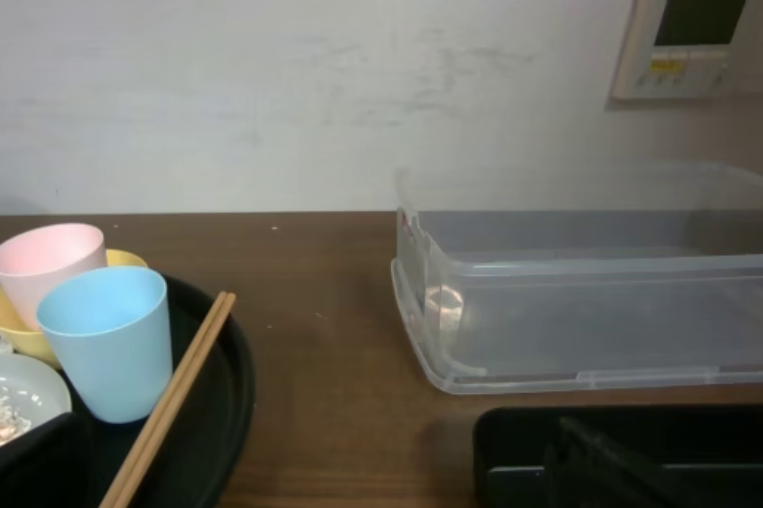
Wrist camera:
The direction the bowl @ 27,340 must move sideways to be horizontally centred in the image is right.
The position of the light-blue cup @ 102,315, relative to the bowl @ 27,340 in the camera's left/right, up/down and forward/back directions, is 6 cm to the right, 2 cm up and 1 cm back.
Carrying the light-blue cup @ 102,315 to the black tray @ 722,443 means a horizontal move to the right in the frame.
